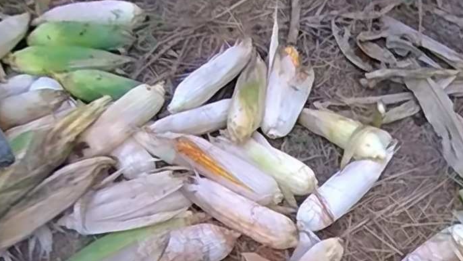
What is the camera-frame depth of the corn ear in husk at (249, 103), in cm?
89.6
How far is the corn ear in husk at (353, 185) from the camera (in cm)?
83.7
